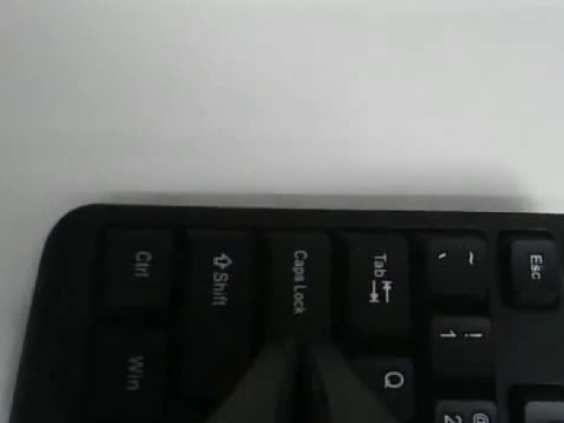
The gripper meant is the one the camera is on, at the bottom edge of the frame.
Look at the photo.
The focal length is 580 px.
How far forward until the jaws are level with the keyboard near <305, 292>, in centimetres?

2.5 cm

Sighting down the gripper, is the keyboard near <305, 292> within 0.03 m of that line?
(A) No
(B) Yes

B

